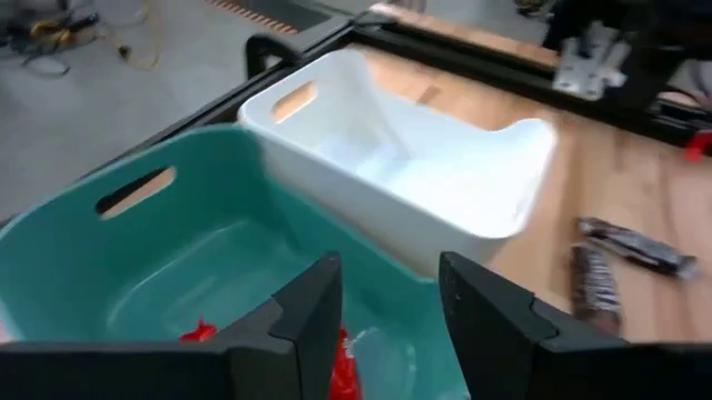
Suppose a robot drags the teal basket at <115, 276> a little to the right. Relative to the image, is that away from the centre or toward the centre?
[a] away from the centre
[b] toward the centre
[b]
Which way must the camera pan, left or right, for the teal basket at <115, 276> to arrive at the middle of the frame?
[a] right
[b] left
[b]
